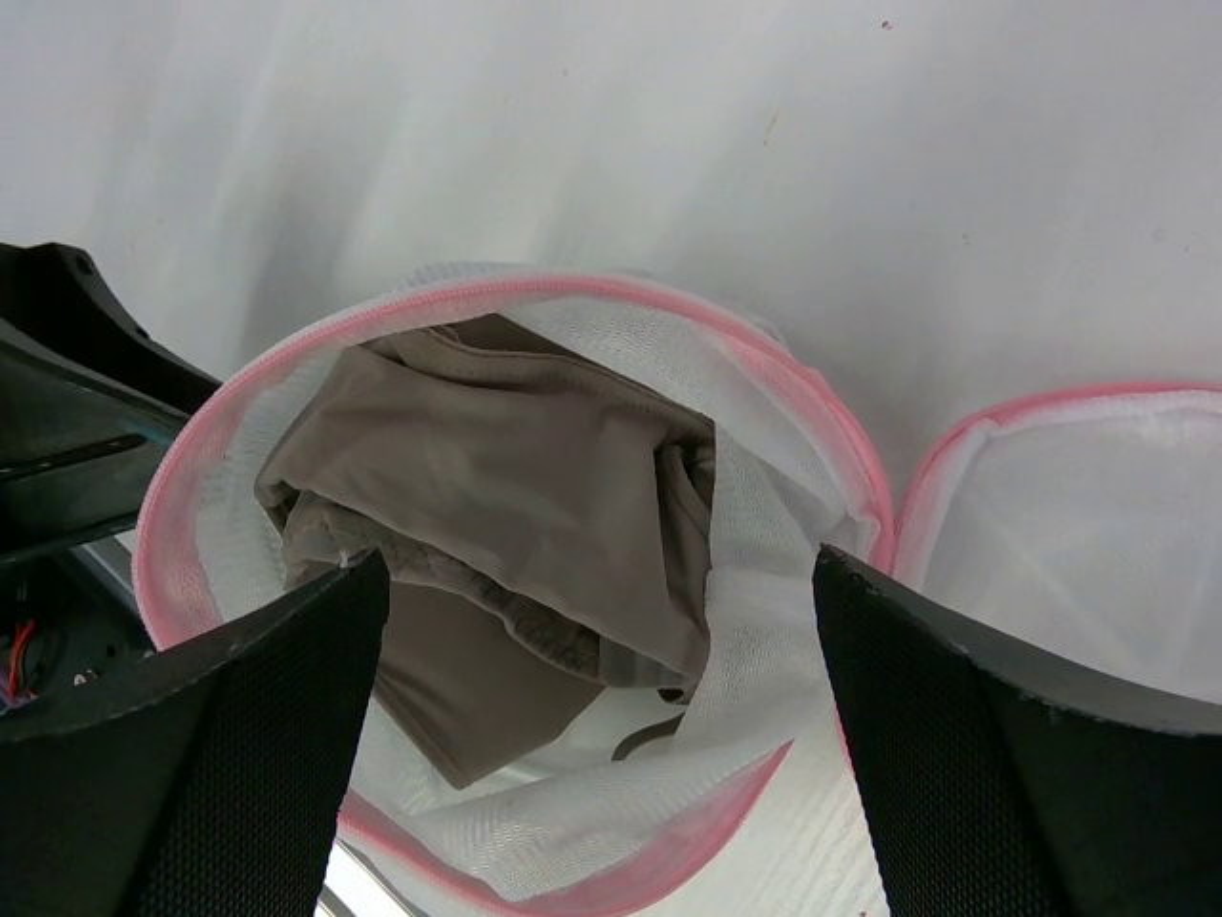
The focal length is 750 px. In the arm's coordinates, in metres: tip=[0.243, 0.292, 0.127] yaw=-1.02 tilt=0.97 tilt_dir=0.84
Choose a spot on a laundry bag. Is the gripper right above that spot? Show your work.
Laundry bag: pixel (569, 831)
Going straight down, the gripper lands at: (659, 551)
Error right in the image ≈ -0.017 m
Error up in the image ≈ -0.064 m
Image right, in the arm's axes = (cos(yaw), sin(yaw)) = (cos(-1.02), sin(-1.02)) = (0.523, -0.852)
Image up, in the arm's axes = (-sin(yaw), cos(yaw)) = (0.852, 0.523)
Move = error right × image right + error up × image up = -0.017 × (0.523, -0.852) + (-0.064) × (0.852, 0.523) = (-0.063, -0.019) m
Target = tip + move = (0.243, 0.292) + (-0.063, -0.019) = (0.180, 0.273) m
Distance to move = √((-0.063)² + (-0.019)²) = 0.066 m
Lined up (within 0.02 m)? 0.066 ≥ 0.02, so no
